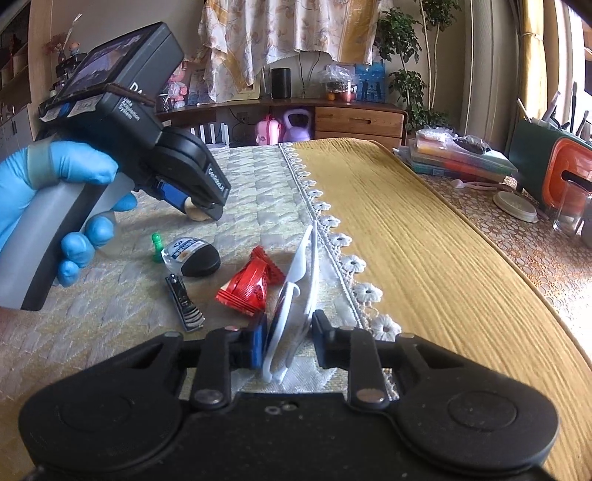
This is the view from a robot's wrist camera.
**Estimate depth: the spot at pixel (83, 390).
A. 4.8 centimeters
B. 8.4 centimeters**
A

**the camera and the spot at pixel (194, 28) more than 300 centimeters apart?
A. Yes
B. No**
B

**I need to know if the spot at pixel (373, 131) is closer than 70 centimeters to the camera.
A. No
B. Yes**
A

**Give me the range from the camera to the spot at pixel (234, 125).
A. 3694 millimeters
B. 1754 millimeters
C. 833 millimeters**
B

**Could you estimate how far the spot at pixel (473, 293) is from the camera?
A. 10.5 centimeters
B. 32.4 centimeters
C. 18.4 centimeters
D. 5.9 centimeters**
C

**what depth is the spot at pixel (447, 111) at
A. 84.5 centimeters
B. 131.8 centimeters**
B

